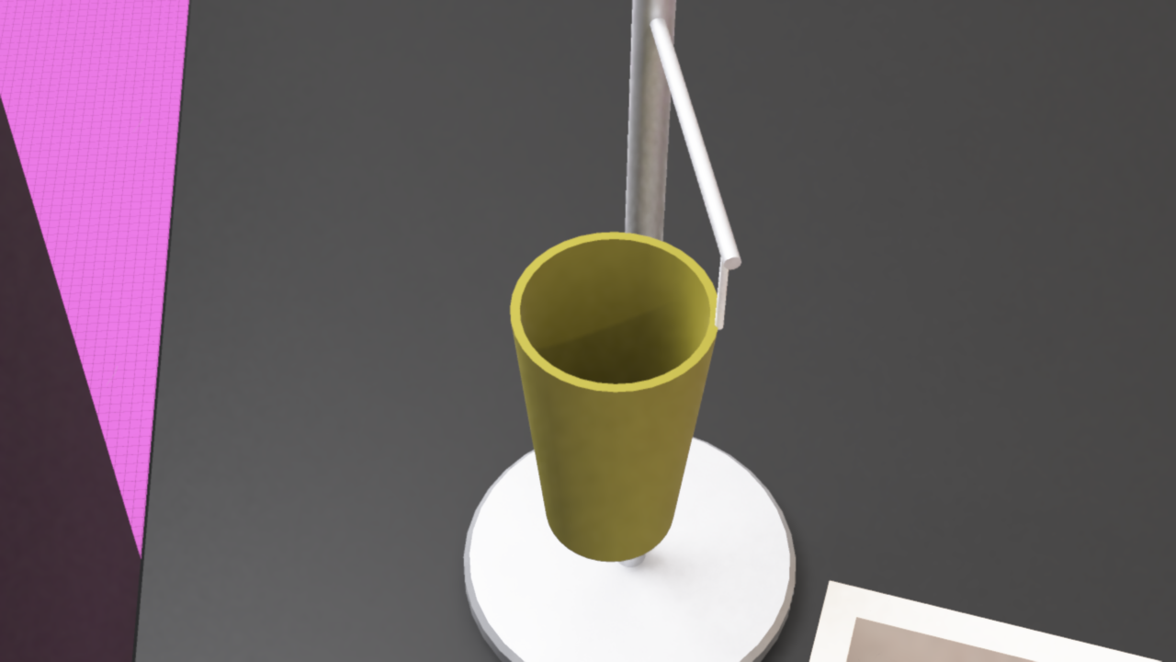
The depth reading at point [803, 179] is 1.076 m.
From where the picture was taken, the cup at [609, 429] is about 0.608 m away.
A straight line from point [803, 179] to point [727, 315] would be 0.109 m long.
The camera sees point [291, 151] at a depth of 1.087 m.
